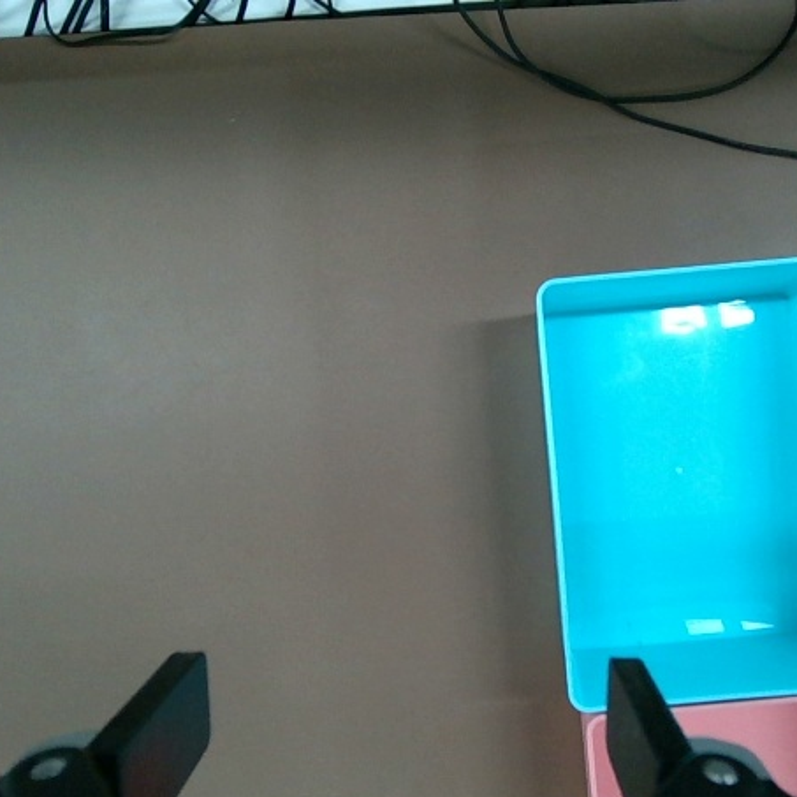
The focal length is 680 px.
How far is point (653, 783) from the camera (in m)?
0.11
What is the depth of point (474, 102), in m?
0.59
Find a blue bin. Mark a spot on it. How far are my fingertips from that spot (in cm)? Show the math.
Where the fingertips would meet: at (413, 672), depth ≈ 16.4 cm
Blue bin: at (709, 391), depth ≈ 59.0 cm
Ahead = object depth − fingertip depth = 59.0 − 16.4 = 42.6 cm
Right of the fingertips ≈ 22.9 cm
Down from the fingertips ≈ -8.9 cm
Distance = √(ahead² + right² + down²) = √(42.6² + 22.9² + (-8.9)²) = 49.2 cm
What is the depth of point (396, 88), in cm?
59.3
